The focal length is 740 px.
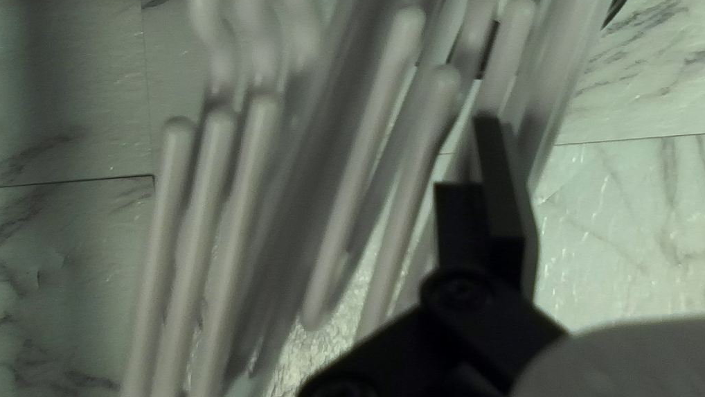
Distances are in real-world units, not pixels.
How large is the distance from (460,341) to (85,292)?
366mm

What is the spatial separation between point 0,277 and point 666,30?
37.6 centimetres

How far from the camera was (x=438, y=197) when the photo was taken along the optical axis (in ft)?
0.44

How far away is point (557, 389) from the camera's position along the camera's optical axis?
0.254 ft

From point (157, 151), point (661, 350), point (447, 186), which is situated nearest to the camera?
point (661, 350)

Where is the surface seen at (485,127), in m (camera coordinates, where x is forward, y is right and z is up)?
(0.139, 0.025, 0.013)

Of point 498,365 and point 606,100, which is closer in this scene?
point 498,365

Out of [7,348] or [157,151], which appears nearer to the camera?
[157,151]

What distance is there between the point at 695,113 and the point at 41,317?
1.177ft

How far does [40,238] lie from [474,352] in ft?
1.26

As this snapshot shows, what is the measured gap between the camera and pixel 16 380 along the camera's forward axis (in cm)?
44.3

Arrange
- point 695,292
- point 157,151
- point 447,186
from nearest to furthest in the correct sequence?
point 447,186, point 695,292, point 157,151

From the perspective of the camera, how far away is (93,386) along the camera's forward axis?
43.1cm

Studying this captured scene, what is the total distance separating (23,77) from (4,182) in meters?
0.06

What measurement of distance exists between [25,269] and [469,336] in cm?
39.0

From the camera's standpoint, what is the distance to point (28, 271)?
0.44 meters

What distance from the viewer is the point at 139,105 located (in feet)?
1.36

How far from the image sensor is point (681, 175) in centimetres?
34.3

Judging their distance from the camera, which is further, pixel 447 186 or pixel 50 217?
pixel 50 217

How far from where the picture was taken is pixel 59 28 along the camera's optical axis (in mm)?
426

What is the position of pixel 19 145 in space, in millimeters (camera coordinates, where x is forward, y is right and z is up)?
(436, -184, 30)

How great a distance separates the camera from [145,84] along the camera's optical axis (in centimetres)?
41.4

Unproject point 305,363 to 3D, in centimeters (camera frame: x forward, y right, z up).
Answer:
(39.8, -2.3, -8.4)
